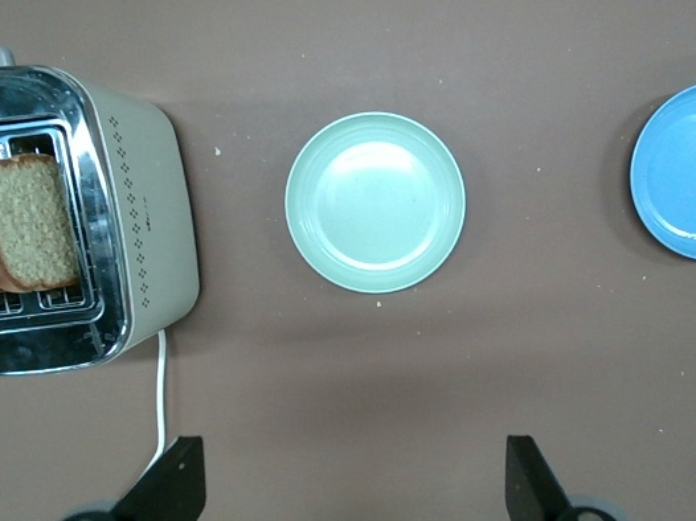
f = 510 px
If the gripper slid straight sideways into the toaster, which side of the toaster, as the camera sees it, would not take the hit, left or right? left
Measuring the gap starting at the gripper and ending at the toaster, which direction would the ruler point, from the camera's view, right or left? left
